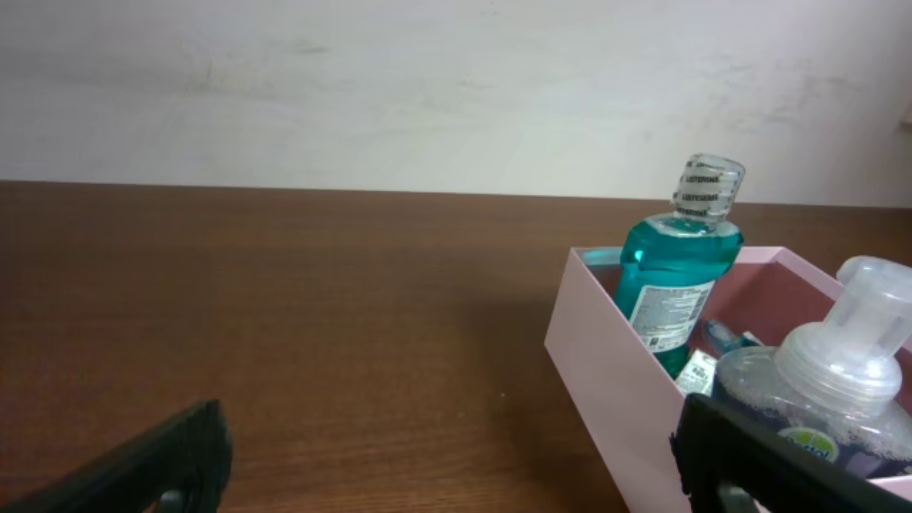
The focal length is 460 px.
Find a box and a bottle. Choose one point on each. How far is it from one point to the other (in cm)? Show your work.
Box: at (774, 294), depth ≈ 38.1 cm
Bottle: at (681, 247), depth ≈ 27.8 cm
Gap in the image plane ≈ 13.3 cm
Depth gap = 38.1 − 27.8 = 10.3 cm
Straight-line distance = √(gap in the image plane² + depth gap²) = √(13.3² + 10.3²) = 16.8 cm
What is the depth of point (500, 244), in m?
0.53
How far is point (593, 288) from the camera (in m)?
0.30
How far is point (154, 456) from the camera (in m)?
0.07
